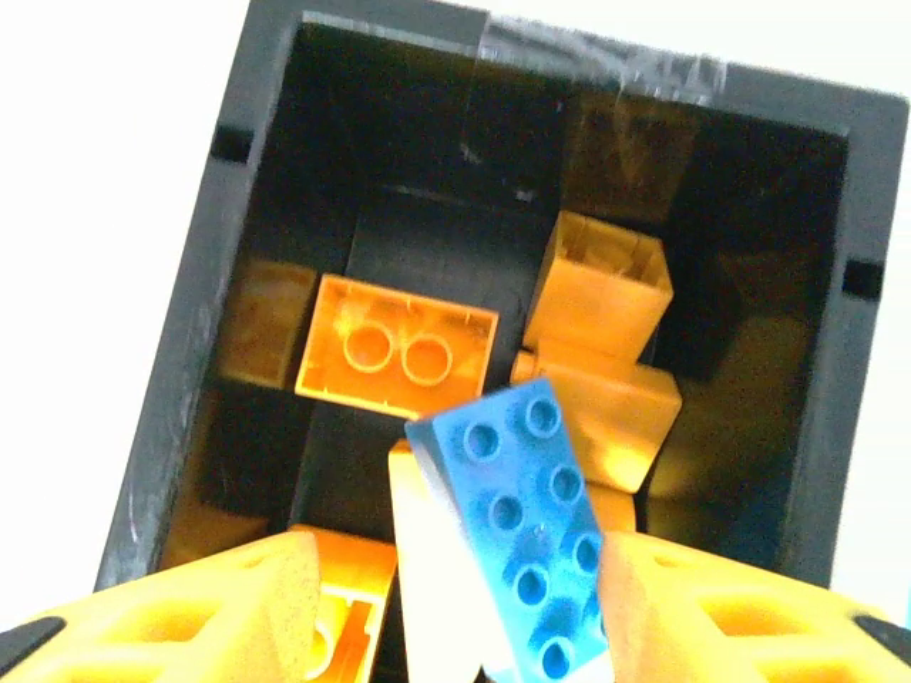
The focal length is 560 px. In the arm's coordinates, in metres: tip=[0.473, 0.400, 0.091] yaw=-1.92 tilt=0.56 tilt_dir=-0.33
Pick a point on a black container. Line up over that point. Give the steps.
Black container: pixel (403, 145)
Spot straight below the gripper: (459, 491)
Error right in the picture: about -0.015 m
Error up in the picture: about 0.097 m
Picture right, in the arm's axes = (cos(yaw), sin(yaw)) = (cos(-1.92), sin(-1.92)) = (-0.342, -0.940)
Picture up, in the arm's axes = (-sin(yaw), cos(yaw)) = (0.940, -0.342)
Move = error right * picture right + error up * picture up = -0.015 * (-0.342, -0.940) + 0.097 * (0.940, -0.342) = (0.096, -0.019) m
Target = tip + move = (0.473, 0.400) + (0.096, -0.019) = (0.569, 0.381) m
Length of the move = sqrt(0.096^2 + (-0.019)^2) = 0.098 m
Already lined up (within 0.02 m)? 0.098 >= 0.02, so no
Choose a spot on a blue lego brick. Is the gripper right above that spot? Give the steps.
Blue lego brick: pixel (548, 615)
Spot straight below the gripper: (459, 491)
Error right in the picture: about 0.019 m
Error up in the picture: about -0.019 m
Picture right, in the arm's axes = (cos(yaw), sin(yaw)) = (cos(-1.92), sin(-1.92)) = (-0.342, -0.940)
Picture up, in the arm's axes = (-sin(yaw), cos(yaw)) = (0.940, -0.342)
Move = error right * picture right + error up * picture up = 0.019 * (-0.342, -0.940) + (-0.019) * (0.940, -0.342) = (-0.024, -0.011) m
Target = tip + move = (0.473, 0.400) + (-0.024, -0.011) = (0.449, 0.389) m
Length of the move = sqrt((-0.024)^2 + (-0.011)^2) = 0.026 m
Lined up (within 0.02 m)? 0.026 >= 0.02, so no
